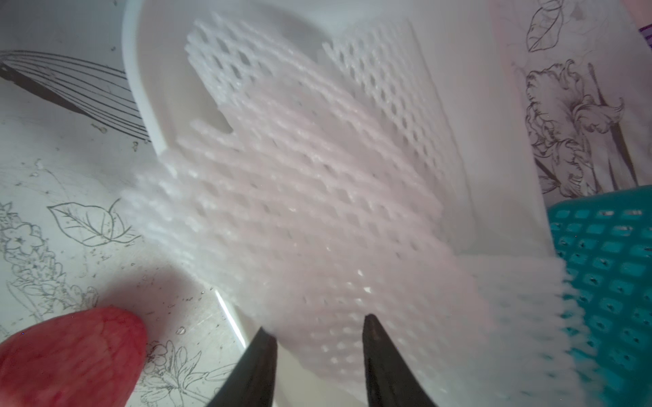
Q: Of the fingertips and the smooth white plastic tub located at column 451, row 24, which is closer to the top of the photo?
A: the smooth white plastic tub located at column 451, row 24
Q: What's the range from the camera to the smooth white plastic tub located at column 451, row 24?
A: approximately 12 cm
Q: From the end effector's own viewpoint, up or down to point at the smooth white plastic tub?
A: up
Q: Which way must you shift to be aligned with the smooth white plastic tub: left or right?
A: right
